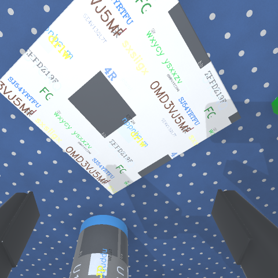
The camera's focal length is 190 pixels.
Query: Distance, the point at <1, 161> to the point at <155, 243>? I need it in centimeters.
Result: 24.4 centimeters
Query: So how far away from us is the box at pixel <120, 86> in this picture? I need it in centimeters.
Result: 15.2 centimeters
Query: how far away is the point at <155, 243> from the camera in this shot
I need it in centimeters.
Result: 29.5 centimeters
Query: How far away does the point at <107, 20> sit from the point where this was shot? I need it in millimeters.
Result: 130 millimeters
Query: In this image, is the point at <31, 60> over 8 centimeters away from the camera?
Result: yes
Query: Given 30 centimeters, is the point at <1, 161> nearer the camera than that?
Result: yes
